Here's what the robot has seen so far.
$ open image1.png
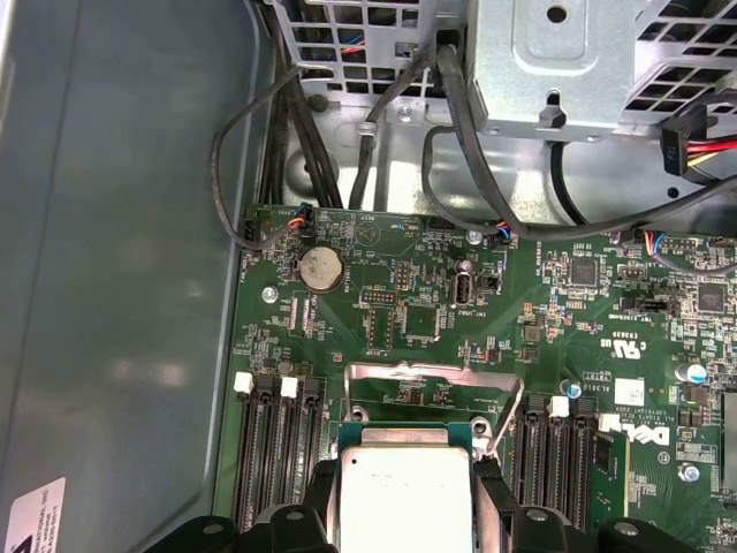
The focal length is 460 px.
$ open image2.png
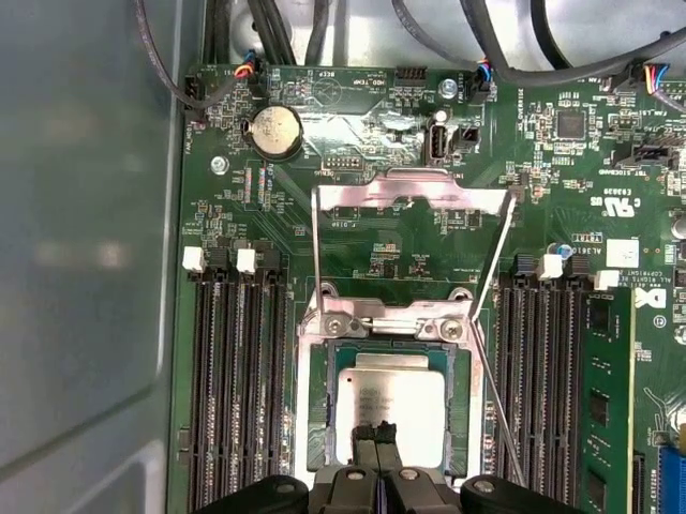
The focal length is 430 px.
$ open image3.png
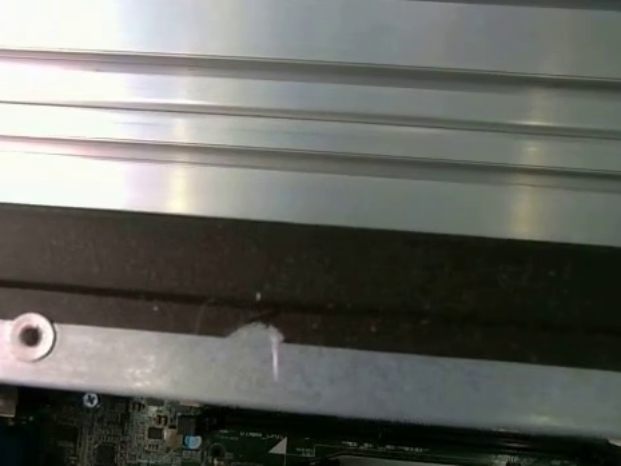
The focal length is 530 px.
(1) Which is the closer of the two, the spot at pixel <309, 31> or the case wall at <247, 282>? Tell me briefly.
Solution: Looks like the case wall at <247, 282>.
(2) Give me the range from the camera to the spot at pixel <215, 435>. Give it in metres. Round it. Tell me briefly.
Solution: 0.19 m.
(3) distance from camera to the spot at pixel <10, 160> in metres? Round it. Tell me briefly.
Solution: Looks like 0.23 m.
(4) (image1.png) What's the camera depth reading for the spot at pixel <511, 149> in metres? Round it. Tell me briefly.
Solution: About 0.23 m from the camera.
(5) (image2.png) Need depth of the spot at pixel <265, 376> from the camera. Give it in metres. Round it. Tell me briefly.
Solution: Approximately 0.18 m.
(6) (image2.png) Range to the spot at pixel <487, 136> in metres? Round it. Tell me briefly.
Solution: Estimated at 0.18 m.
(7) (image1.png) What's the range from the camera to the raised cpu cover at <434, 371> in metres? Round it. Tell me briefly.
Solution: Somewhere near 0.21 m.
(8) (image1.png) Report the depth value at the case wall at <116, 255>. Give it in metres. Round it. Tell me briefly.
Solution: Depth: 0.13 m.
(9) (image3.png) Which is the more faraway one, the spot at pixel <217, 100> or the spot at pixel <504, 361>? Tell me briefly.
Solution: Farther: the spot at pixel <217, 100>
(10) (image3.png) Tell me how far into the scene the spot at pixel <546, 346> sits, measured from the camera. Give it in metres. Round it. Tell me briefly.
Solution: 0.05 m or so.
